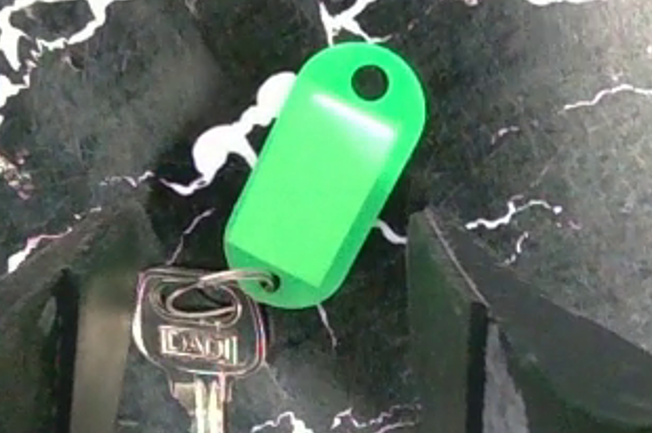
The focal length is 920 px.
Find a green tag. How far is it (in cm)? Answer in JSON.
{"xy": [348, 131], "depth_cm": 14.5}
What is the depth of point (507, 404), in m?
0.072
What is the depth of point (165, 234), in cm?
16.3
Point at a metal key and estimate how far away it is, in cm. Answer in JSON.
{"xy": [198, 320], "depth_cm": 16.2}
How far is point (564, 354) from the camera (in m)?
0.084
